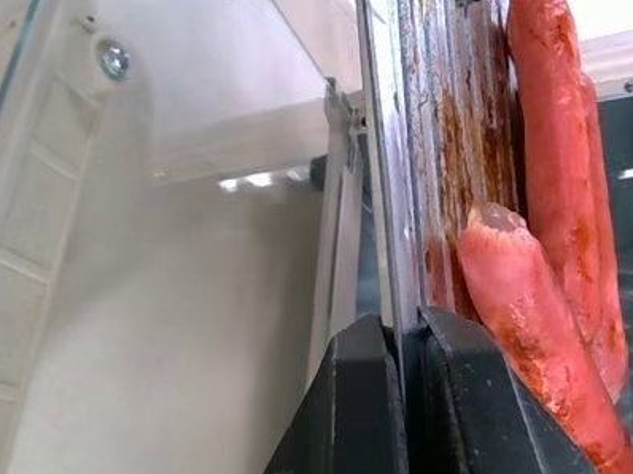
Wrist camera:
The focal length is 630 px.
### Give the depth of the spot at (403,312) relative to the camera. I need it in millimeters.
85mm

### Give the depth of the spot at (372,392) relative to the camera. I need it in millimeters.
69mm

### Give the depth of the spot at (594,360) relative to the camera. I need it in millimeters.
130mm

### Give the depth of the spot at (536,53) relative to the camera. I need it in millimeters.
159mm

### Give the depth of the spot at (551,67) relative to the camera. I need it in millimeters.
157mm

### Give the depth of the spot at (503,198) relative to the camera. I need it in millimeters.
149mm

